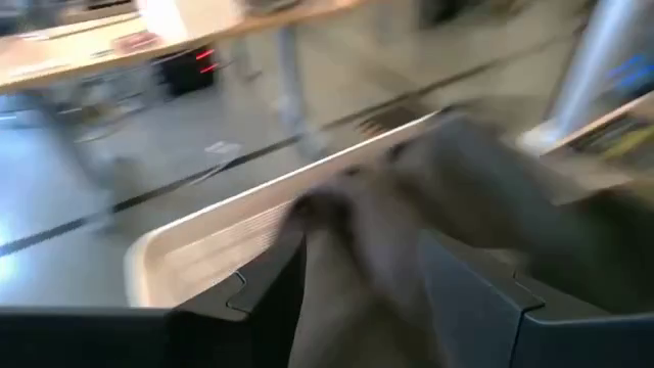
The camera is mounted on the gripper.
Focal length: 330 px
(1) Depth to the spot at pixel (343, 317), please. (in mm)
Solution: 229
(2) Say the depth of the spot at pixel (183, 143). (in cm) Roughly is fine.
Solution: 233
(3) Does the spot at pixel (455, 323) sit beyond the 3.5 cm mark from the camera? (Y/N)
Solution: Y.
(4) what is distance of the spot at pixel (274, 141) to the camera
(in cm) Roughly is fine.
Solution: 224
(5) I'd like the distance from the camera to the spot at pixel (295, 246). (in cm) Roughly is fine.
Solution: 9
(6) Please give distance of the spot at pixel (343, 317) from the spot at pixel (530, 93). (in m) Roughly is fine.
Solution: 2.71
